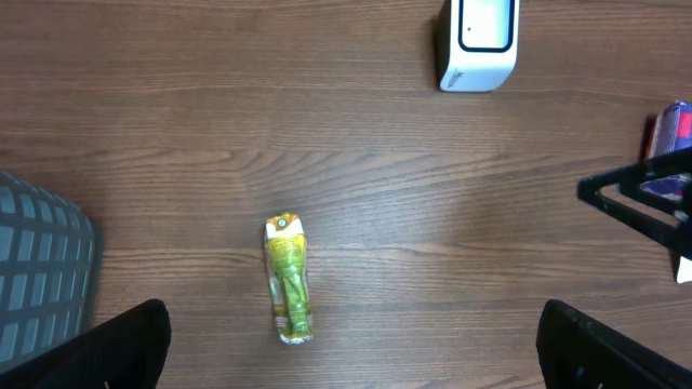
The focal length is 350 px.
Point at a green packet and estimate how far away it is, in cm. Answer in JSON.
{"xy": [284, 237], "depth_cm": 37.6}
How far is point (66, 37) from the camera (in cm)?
44.7
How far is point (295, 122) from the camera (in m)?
0.463
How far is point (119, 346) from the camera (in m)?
0.076
